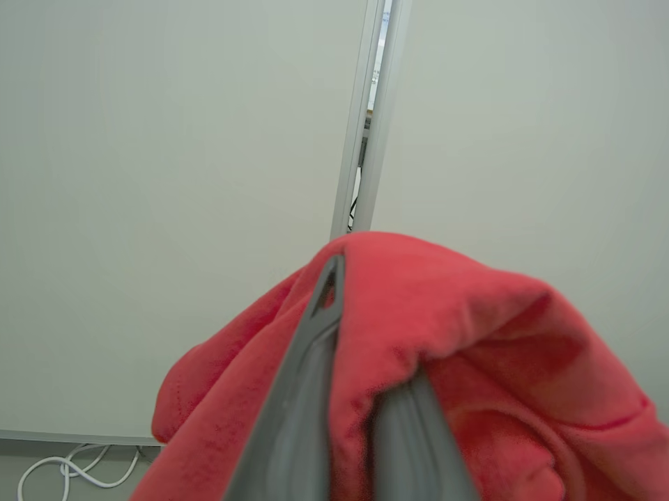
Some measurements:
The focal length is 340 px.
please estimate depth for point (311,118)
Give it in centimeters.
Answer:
59.8 centimeters.
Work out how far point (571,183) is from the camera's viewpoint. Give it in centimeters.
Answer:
66.7 centimeters.
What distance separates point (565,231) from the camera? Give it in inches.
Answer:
27.2 inches.
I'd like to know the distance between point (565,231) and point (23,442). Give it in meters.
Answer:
1.241 meters.
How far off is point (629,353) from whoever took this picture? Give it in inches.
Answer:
30.9 inches.
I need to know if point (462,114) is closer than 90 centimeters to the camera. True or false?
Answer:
True.
